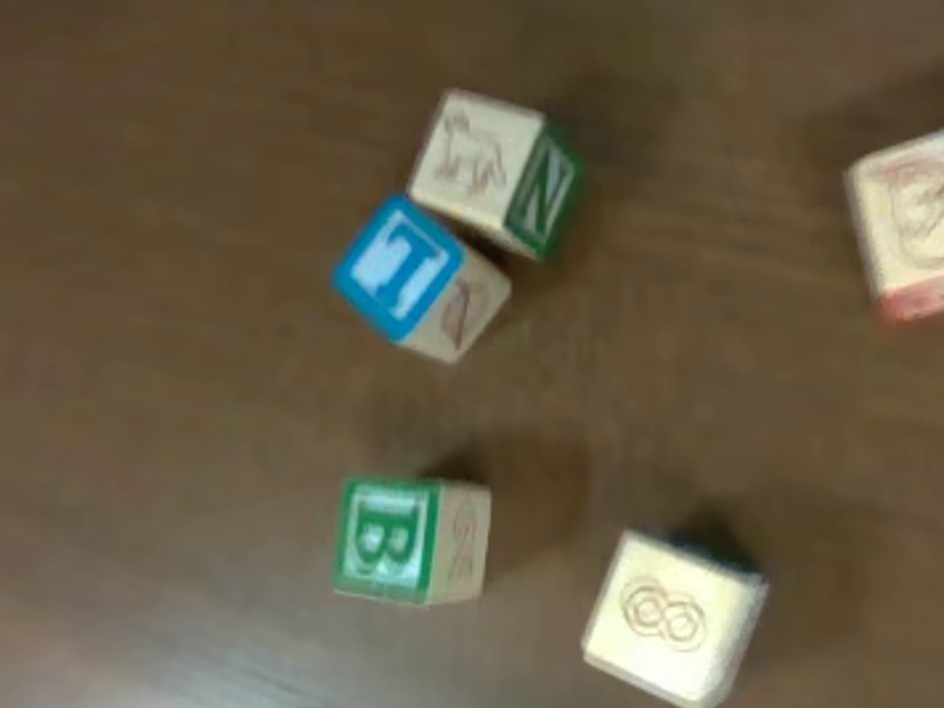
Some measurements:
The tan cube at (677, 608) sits 0.191 m from the camera.
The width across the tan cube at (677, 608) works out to 0.034 m.
